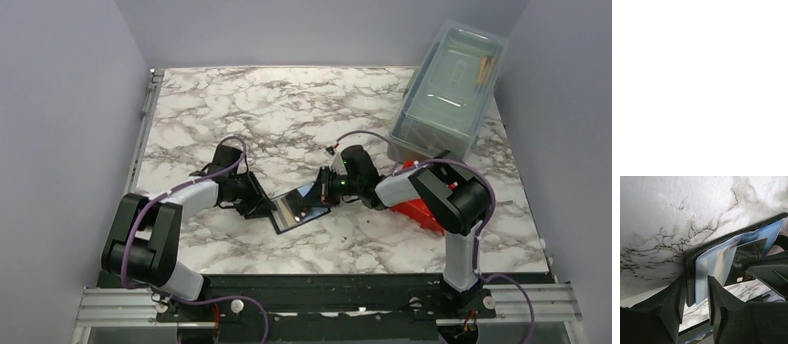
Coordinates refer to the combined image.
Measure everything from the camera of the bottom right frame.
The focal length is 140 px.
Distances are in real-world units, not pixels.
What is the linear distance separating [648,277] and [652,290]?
0.070 feet

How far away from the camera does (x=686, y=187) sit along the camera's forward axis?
87 mm

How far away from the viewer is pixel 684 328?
0.27m

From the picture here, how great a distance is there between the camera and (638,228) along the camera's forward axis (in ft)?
0.28

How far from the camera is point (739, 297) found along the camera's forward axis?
351 millimetres

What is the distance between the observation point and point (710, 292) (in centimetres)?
12.5

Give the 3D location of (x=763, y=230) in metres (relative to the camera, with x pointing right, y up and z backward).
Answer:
(0.072, 0.036, -0.166)

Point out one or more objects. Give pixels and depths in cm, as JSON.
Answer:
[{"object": "blue sleeve", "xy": [710, 271], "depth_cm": 15.4}, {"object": "card", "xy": [748, 254], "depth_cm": 16.9}]

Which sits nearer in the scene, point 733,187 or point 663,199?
point 663,199

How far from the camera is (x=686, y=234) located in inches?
4.41

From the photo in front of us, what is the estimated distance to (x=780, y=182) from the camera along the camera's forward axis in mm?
136

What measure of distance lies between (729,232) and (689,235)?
4.9 cm

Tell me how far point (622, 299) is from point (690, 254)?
0.07m

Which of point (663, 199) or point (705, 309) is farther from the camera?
point (705, 309)

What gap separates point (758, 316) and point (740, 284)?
25.4 centimetres

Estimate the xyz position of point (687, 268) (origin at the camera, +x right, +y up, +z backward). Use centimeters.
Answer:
(-1.6, -0.8, -13.1)

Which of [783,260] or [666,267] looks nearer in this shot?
[666,267]

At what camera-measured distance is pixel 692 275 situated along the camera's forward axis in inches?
5.55
